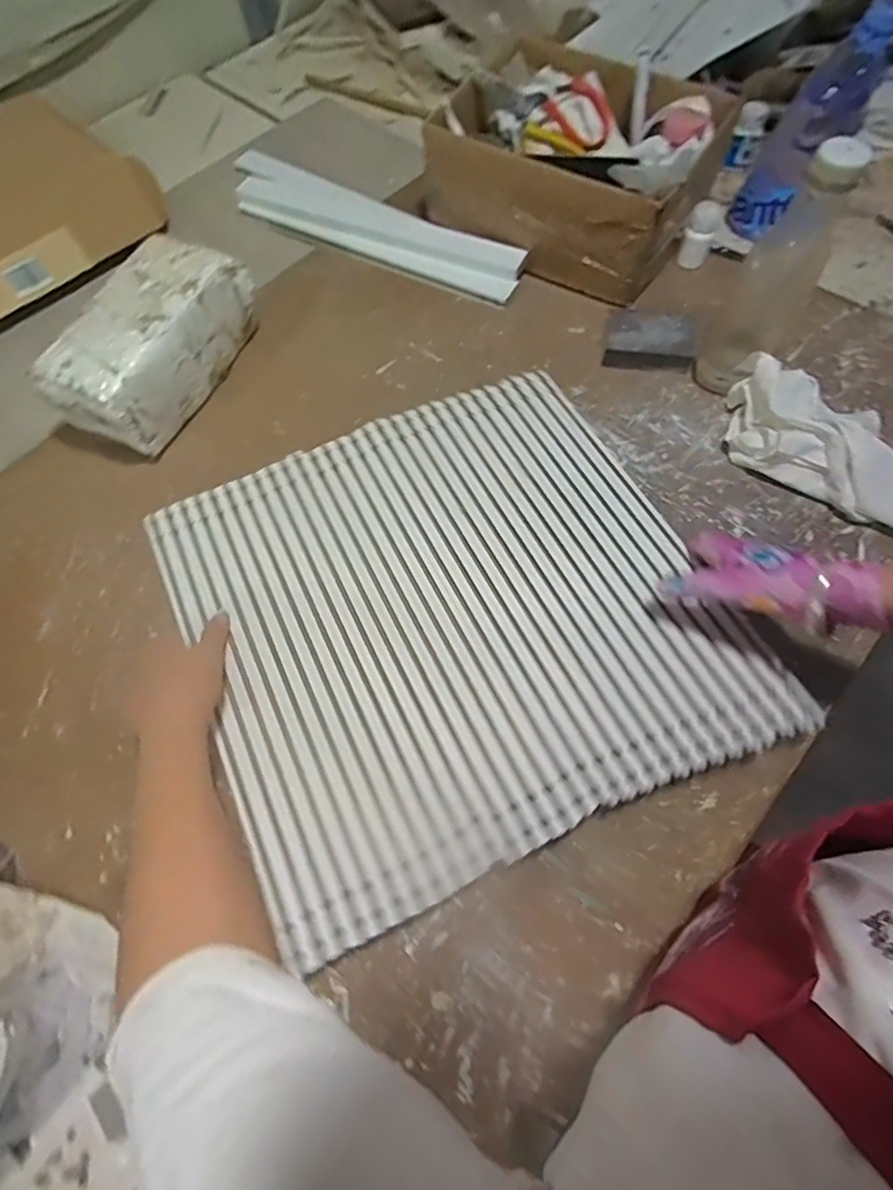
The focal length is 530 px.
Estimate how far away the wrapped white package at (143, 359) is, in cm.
60.3
